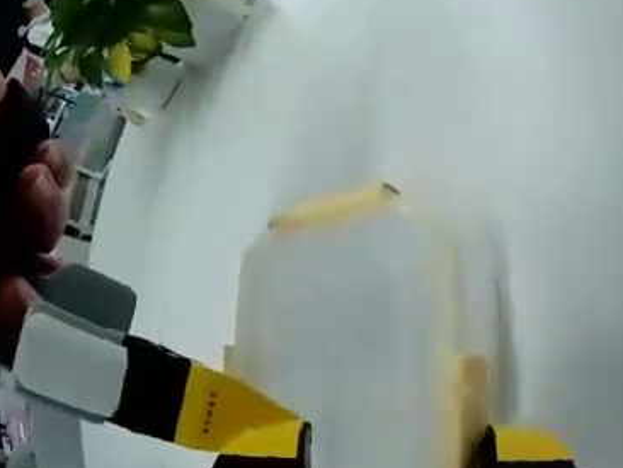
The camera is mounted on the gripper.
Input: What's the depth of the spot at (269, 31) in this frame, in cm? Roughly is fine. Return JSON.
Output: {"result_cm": 44}
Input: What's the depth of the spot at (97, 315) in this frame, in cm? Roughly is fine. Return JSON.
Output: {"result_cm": 9}
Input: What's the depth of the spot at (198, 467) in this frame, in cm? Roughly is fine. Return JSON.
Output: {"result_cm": 30}
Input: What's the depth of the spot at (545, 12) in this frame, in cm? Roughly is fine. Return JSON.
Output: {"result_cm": 18}
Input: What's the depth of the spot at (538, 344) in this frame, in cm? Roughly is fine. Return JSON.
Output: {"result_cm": 14}
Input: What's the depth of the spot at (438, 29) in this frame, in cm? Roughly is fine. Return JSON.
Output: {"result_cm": 24}
